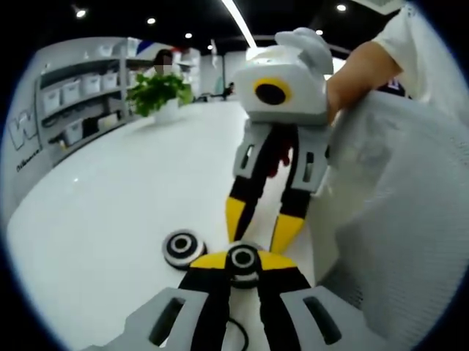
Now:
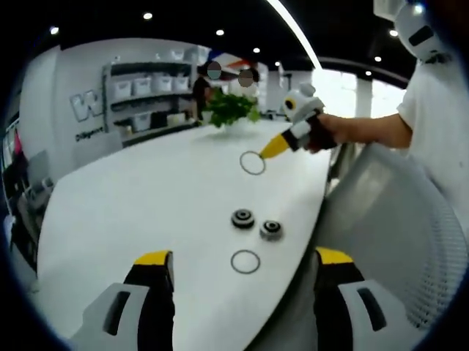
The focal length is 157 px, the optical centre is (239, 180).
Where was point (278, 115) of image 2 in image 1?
[214, 96]
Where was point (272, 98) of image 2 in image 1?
[206, 81]
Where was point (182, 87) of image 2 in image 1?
[111, 85]
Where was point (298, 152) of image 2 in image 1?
[244, 126]
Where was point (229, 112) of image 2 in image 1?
[156, 95]
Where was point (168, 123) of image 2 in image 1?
[100, 128]
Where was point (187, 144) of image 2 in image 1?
[112, 144]
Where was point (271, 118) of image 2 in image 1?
[205, 100]
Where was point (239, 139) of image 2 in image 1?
[170, 125]
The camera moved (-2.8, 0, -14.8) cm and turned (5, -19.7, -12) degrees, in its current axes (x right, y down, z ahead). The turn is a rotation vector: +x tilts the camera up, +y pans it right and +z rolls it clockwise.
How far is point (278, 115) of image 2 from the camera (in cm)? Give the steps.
In image 1: (214, 96)
Lens distortion: too large to triangulate
Estimated depth ≈ 202.8 cm
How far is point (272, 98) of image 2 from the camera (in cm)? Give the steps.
In image 1: (206, 81)
Lens distortion: too large to triangulate
Estimated depth ≈ 463.5 cm
